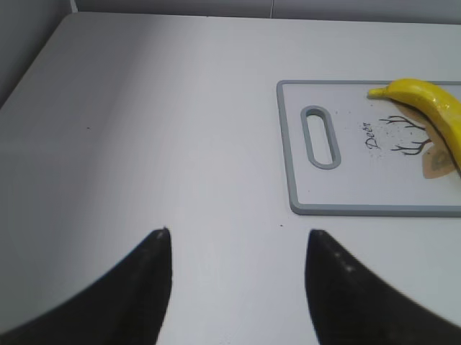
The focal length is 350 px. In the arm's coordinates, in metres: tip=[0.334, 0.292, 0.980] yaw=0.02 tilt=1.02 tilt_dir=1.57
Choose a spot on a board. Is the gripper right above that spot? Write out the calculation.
Board: pixel (360, 208)
Going straight down, the gripper lands: below the picture
Gap right in the picture: about 0.143 m
Gap up in the picture: about 0.151 m
Picture right, in the arm's axes = (cos(yaw), sin(yaw)) = (cos(0.02), sin(0.02)) = (1.000, 0.020)
Picture up, in the arm's axes = (-sin(yaw), cos(yaw)) = (-0.020, 1.000)
Move = gap right * picture right + gap up * picture up = 0.143 * (1.000, 0.020) + 0.151 * (-0.020, 1.000) = (0.140, 0.154) m
Goal = tip + move = (0.334, 0.292) + (0.140, 0.154) = (0.474, 0.446) m
Distance to move = sqrt(0.140^2 + 0.154^2) = 0.208 m
Lined up (within 0.02 m)? 0.208 >= 0.02, so no
